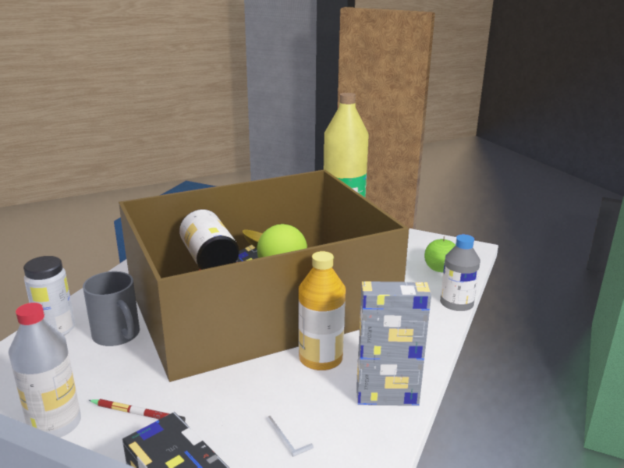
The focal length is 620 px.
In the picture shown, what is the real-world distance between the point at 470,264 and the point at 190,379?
49.2 cm

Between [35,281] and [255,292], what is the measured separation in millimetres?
343

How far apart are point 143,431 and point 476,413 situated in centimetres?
158.4

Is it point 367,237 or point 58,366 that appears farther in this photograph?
point 367,237

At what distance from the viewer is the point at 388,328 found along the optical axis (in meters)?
0.800

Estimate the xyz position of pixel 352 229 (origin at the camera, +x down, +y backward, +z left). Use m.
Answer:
(-0.008, -1.146, -0.076)

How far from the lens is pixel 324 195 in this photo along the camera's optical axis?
48.58 inches

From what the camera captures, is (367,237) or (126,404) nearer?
(126,404)

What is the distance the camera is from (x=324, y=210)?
4.093 ft

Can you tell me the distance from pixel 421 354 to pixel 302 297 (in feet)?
0.614

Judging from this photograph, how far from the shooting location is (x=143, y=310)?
1.028 meters

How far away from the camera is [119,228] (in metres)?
2.839

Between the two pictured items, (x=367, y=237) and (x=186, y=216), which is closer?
(x=367, y=237)

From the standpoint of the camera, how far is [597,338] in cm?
217.4

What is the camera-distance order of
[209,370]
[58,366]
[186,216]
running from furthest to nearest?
[186,216] → [209,370] → [58,366]

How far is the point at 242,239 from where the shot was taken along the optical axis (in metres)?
1.196

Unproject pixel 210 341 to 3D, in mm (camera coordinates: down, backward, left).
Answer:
(157, -900, 148)

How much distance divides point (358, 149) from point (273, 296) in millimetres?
414

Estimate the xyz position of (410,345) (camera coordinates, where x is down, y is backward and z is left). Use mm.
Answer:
(148, -811, -130)

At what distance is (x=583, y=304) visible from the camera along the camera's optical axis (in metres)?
2.676

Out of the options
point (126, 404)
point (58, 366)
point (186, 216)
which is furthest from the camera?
point (186, 216)

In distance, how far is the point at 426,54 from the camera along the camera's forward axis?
2268 millimetres

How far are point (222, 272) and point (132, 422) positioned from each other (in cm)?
23.2
